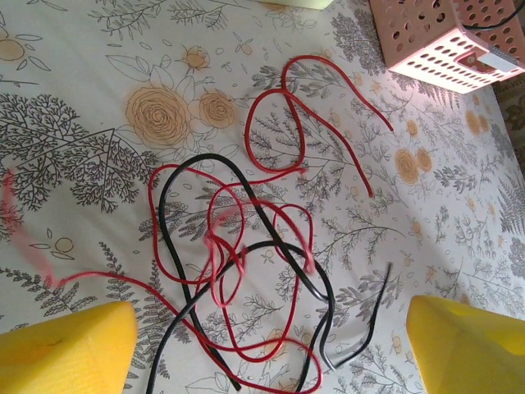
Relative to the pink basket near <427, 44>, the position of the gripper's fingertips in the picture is lower.
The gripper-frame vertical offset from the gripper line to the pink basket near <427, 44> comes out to 7.1 cm up.
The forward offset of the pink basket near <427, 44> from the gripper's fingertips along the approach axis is 28.4 cm.
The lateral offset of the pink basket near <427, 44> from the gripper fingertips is 16.0 cm right.
